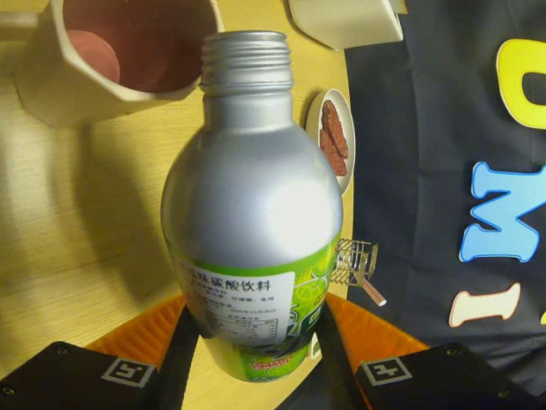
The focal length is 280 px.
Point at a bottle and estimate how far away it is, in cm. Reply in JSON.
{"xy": [251, 198], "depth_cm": 7.7}
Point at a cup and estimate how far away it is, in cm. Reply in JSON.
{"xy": [110, 58], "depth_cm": 18.2}
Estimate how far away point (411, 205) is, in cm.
70.6
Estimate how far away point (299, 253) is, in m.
0.082
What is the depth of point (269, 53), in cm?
7.5
